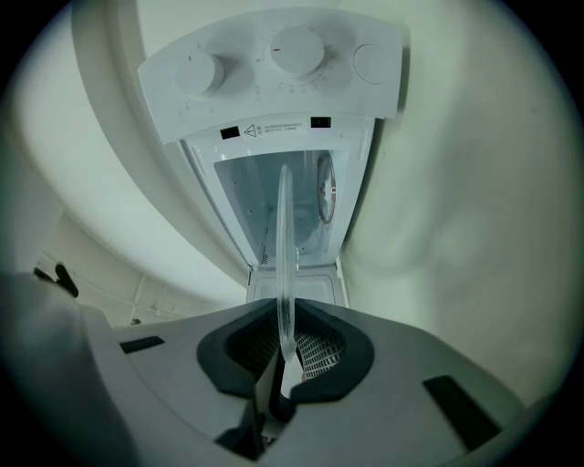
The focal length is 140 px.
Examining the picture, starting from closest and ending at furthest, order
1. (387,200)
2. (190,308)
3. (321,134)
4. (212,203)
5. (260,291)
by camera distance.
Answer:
(321,134) → (387,200) → (212,203) → (260,291) → (190,308)

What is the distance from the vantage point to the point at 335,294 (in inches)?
12.51

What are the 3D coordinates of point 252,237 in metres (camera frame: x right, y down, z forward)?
(-0.093, 0.012, 0.309)

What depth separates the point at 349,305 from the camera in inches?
11.84

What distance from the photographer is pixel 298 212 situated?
526 millimetres

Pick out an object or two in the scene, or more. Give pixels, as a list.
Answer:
- plate (283, 245)

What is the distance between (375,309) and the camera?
7.30 inches

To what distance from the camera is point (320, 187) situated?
0.365 metres

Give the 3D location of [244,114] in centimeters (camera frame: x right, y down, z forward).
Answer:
(-4.5, -10.9, 10.1)

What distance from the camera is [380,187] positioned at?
0.168 m

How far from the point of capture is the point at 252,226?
31.3 centimetres

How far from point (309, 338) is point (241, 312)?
0.052m

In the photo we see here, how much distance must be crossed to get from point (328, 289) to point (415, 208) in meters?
0.278

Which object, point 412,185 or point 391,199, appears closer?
point 412,185

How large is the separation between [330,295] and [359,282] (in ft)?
0.321

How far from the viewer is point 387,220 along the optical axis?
0.530ft

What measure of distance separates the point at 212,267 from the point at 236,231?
2.976 ft

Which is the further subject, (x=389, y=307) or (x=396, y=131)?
(x=389, y=307)
